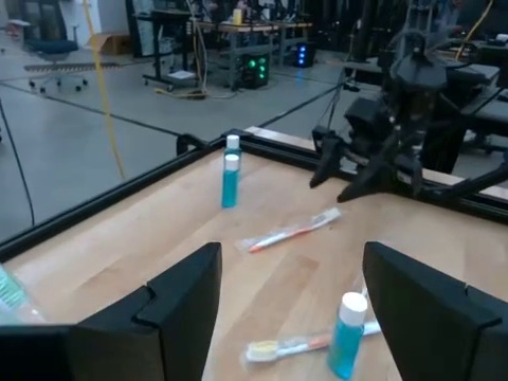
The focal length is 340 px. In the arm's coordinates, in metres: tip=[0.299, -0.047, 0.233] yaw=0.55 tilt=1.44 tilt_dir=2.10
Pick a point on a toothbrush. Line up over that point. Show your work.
Toothbrush: at (265, 350)
Spot straight below the gripper: below the image
Gap right in the image ~ 0.023 m
Gap up in the image ~ 0.143 m
Image right, in the arm's axes = (cos(yaw), sin(yaw)) = (cos(0.55), sin(0.55)) = (0.853, 0.523)
Image up, in the arm's axes = (-sin(yaw), cos(yaw)) = (-0.523, 0.853)
Move = gap right * image right + gap up * image up = 0.023 * (0.853, 0.523) + 0.143 * (-0.523, 0.853) = (-0.055, 0.134) m
Target = tip + move = (0.299, -0.047) + (-0.055, 0.134) = (0.244, 0.087) m
Length of the move = sqrt((-0.055)**2 + 0.134**2) = 0.145 m
Lined up to begin with (within 0.02 m)? 0.145 >= 0.02, so no
